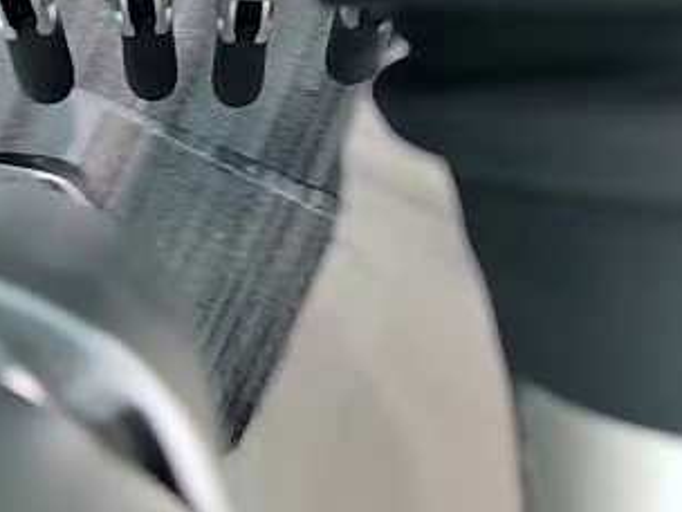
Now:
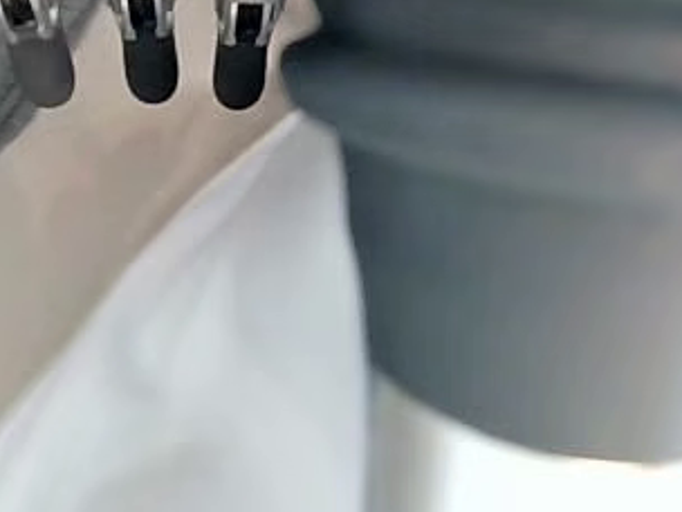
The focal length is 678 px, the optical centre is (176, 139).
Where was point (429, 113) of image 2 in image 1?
moved
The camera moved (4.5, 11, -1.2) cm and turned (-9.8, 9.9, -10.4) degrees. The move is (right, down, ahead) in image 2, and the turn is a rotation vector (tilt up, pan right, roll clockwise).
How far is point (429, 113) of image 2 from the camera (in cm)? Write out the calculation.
Match in image 1: it moved, so can't triangulate
Depth ≈ 6.5 cm
